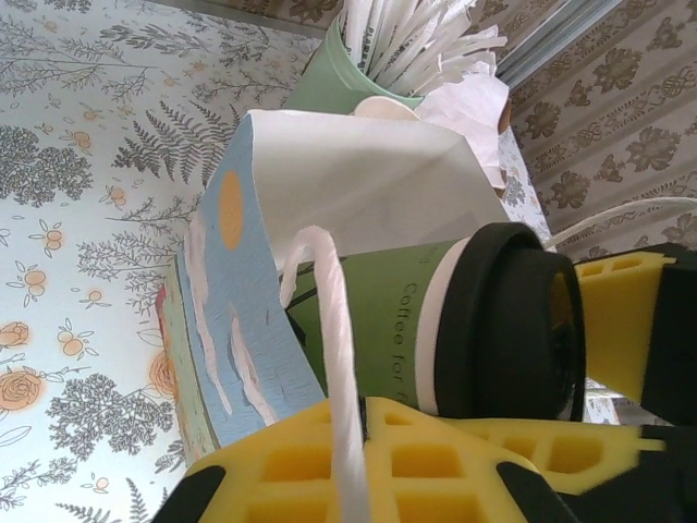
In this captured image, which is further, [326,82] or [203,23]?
[203,23]

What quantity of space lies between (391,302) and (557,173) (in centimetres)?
74.7

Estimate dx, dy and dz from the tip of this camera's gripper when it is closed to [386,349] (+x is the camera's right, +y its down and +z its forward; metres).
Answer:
(0.008, -0.009, 0.028)

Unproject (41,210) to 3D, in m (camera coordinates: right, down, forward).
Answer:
(-0.252, -0.042, 0.342)

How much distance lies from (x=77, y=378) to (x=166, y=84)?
296 mm

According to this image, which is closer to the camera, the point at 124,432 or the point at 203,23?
the point at 124,432

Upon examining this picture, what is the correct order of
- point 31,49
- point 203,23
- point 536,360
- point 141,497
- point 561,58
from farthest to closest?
1. point 561,58
2. point 203,23
3. point 31,49
4. point 141,497
5. point 536,360

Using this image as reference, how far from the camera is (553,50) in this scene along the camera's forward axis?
2.414ft

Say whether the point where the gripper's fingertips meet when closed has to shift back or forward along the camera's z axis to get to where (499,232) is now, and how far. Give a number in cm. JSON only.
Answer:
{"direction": "forward", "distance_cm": 3.3}

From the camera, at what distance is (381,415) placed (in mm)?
81

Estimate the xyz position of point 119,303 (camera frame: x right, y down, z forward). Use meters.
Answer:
(-0.193, 0.034, 0.349)

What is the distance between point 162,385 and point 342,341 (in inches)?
12.76

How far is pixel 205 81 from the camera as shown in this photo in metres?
0.459

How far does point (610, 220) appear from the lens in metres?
0.690

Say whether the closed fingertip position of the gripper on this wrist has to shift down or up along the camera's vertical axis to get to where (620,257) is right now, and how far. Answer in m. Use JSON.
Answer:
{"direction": "up", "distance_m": 0.036}

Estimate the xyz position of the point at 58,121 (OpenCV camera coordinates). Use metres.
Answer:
(-0.259, -0.124, 0.369)

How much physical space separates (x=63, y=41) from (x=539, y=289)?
18.81 inches

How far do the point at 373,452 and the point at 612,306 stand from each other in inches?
5.18

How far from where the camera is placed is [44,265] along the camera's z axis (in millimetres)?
330

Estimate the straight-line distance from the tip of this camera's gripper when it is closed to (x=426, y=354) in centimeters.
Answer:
2.6

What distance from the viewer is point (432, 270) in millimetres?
122

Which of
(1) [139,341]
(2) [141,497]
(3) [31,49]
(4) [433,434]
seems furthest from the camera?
(3) [31,49]

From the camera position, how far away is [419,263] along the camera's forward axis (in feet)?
0.424

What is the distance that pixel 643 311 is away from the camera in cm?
15.2

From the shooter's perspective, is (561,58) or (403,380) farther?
(561,58)

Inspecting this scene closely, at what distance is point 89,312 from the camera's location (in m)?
0.336

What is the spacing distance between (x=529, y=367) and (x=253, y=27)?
1.789 feet
